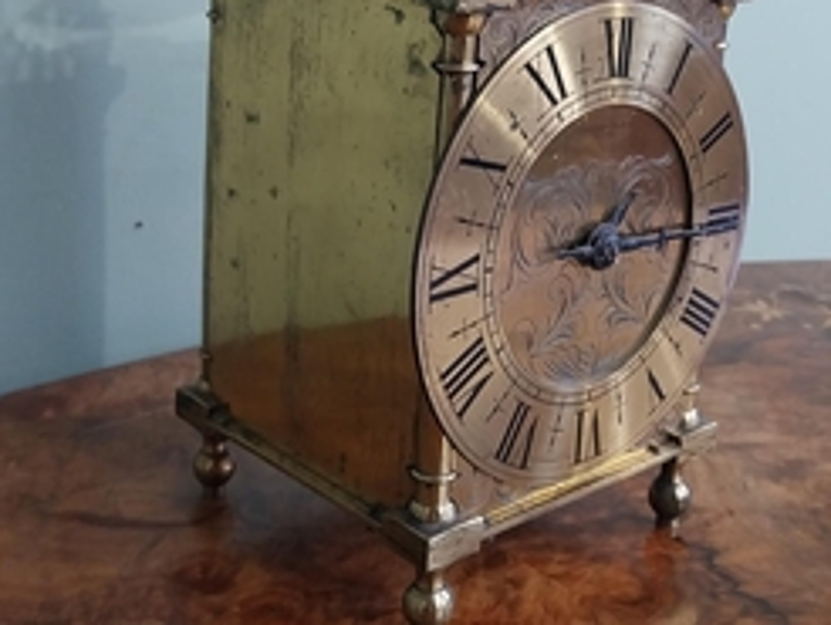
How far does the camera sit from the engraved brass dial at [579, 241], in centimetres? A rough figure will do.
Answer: The engraved brass dial at [579, 241] appears at a camera distance of 40 cm.
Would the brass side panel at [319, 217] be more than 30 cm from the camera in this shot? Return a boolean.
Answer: true
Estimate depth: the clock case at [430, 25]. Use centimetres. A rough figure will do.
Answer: In camera coordinates, the clock case at [430, 25] has a depth of 36 cm.
